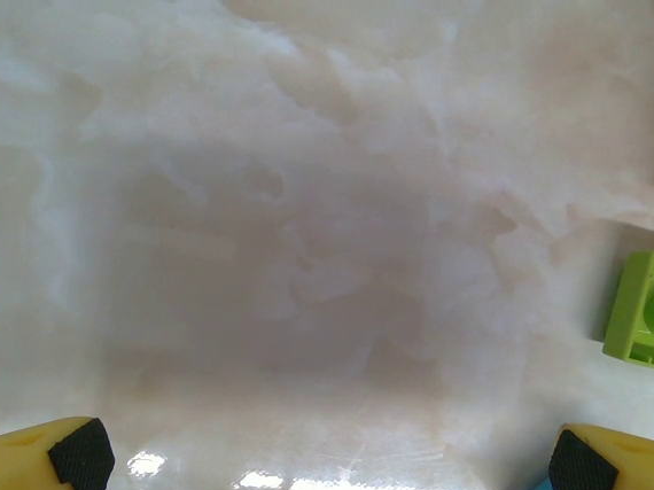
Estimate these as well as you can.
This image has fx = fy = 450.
Which way and how far, on each of its three axes, should the hand travel to reach the lime green brick @ (652, 332)? A rough figure will do.
Right 9 cm, then up 0 cm, then forward 4 cm
